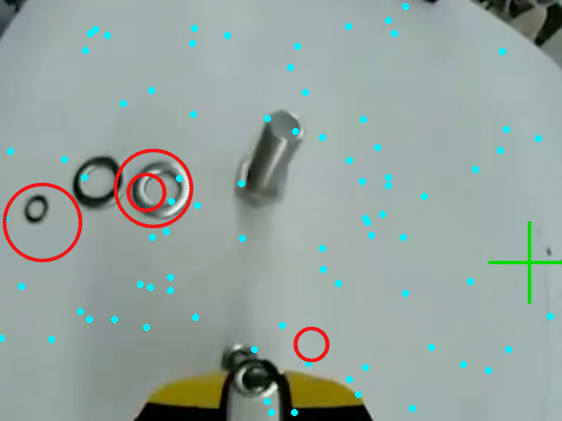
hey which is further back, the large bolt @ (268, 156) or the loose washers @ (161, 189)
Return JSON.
{"answer": "loose washers"}
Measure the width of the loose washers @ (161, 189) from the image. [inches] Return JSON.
{"answer_in": 1.4}
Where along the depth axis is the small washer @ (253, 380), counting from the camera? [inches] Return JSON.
{"answer_in": 4.6}
